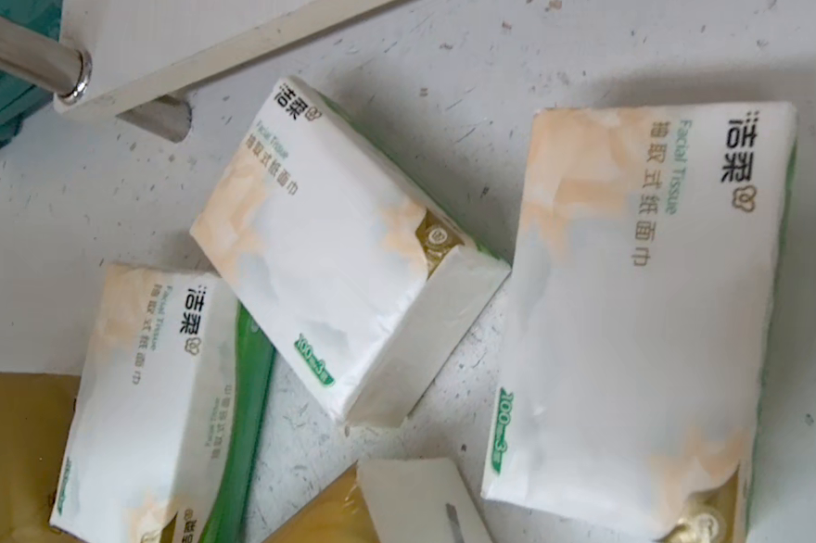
[request] What's the white tissue pack at pixel (657, 193)'s width? Report lengths in mm. Number only.
[reply] 87
